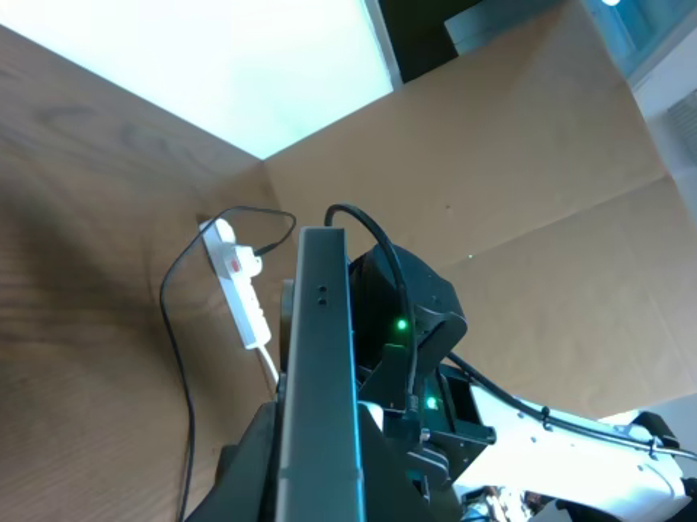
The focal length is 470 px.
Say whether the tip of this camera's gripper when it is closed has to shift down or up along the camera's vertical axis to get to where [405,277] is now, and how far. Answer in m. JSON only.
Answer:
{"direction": "up", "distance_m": 0.025}

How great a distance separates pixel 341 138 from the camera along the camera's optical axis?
1.089m

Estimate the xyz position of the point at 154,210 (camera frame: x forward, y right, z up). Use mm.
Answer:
(618, -259, 67)

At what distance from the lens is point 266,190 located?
1.095 meters

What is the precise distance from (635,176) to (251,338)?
797 millimetres

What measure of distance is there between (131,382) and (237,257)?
0.884 ft

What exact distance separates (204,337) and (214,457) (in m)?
0.154

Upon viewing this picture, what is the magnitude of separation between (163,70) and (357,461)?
28.77 inches

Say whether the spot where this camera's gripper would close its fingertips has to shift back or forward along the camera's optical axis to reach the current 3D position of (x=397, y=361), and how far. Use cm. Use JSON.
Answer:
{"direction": "forward", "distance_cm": 15.6}

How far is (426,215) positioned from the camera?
1.041 m

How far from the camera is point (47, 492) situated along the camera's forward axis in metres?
0.334

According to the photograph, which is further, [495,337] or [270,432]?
[495,337]

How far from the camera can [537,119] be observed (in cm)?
98.1

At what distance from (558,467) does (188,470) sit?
357 millimetres

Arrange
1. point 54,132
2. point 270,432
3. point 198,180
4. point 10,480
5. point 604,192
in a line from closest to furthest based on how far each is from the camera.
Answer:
point 270,432
point 10,480
point 54,132
point 198,180
point 604,192

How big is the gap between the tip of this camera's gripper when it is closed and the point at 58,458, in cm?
35.9

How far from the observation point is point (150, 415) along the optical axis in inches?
18.24

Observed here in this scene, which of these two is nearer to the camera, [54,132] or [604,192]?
[54,132]

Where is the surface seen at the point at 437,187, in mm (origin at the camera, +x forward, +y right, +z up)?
(1035, 192, 159)

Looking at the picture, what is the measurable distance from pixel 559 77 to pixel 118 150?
0.847 meters

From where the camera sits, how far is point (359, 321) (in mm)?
255

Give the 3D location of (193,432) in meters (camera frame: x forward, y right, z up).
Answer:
(0.515, -0.172, -0.191)

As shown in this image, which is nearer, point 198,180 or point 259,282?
point 198,180

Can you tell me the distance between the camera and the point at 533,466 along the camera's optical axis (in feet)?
1.054

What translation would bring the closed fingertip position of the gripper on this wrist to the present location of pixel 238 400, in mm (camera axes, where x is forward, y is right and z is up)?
(536, -144, -156)

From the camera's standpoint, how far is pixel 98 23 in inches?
21.25

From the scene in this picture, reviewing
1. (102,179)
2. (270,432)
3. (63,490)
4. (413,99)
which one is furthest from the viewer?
(413,99)
